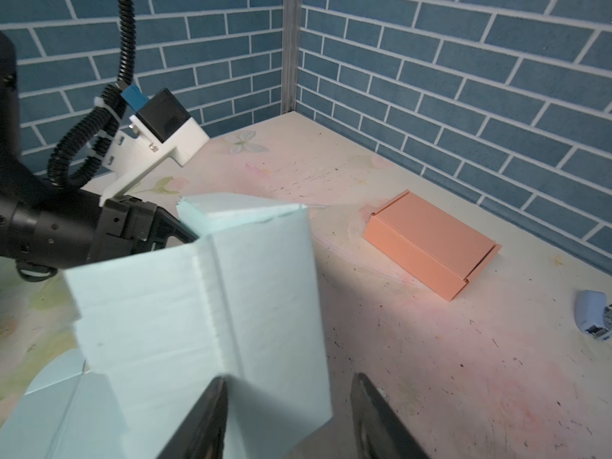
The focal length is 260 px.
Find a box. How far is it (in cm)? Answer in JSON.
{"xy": [443, 252], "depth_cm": 35.4}
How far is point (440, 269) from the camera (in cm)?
34.3
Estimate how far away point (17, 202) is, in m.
0.161
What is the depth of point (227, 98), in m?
0.671
